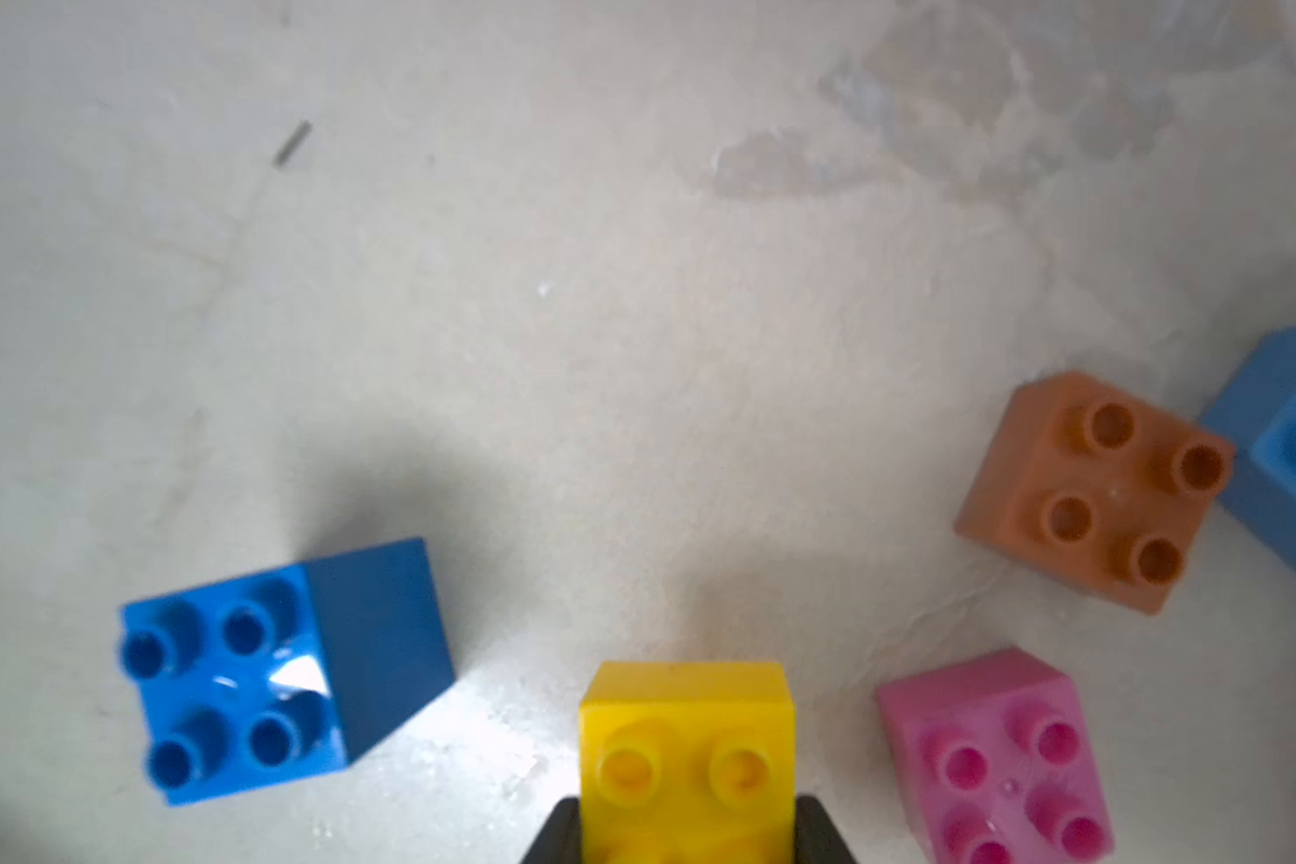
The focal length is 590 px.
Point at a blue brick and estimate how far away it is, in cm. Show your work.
Pixel: (283, 664)
Edge pixels: (264, 572), (311, 775)
Size in the image = √((311 − 264)² + (775 − 572)²) = 208 px
Real size ≈ 3.2 cm
Distance = focal length × real size / size in the image = 590 × 3.2 / 208 = 9.1 cm
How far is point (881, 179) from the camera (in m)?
0.124
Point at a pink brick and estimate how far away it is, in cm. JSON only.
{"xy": [987, 733], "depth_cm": 10.7}
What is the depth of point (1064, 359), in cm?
12.3
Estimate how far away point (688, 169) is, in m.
0.126
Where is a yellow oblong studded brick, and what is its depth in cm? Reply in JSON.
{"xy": [684, 747], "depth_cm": 9.0}
